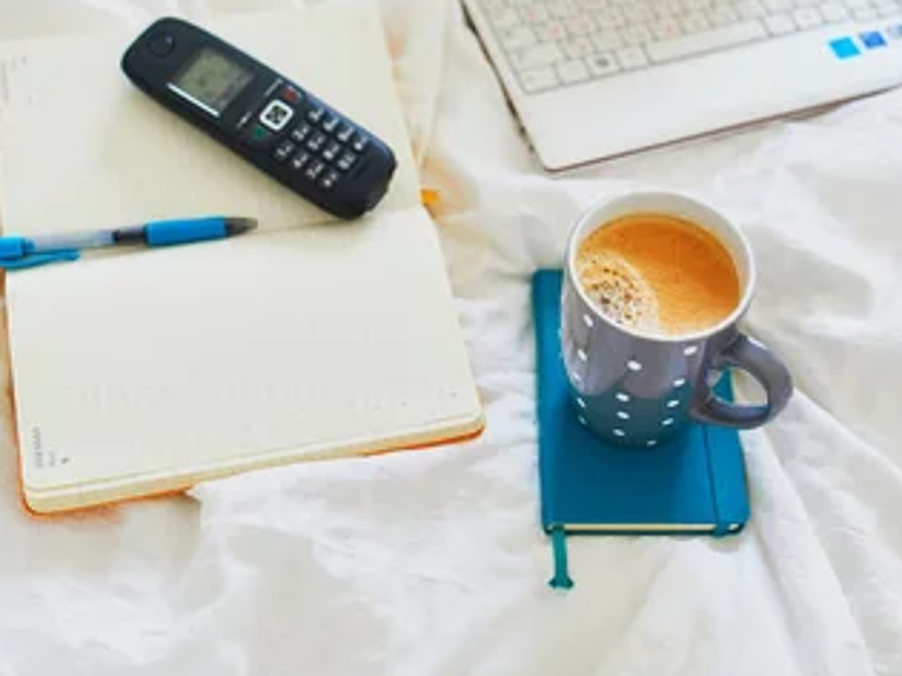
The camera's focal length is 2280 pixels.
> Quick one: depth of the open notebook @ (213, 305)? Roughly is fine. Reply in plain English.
Around 43 inches.
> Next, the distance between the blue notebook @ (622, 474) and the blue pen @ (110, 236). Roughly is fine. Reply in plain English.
I'd say 11 inches.
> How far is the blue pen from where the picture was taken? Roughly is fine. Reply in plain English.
Roughly 43 inches.
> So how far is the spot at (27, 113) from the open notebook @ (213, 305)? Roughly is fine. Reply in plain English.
The distance is about 6 inches.
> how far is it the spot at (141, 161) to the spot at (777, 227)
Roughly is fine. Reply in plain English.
Estimated: 12 inches.
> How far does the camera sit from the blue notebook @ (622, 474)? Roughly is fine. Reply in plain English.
About 41 inches from the camera.
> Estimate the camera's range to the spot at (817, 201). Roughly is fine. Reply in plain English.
The spot at (817, 201) sits about 45 inches away.
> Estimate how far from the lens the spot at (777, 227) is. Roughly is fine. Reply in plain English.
It's about 44 inches away.
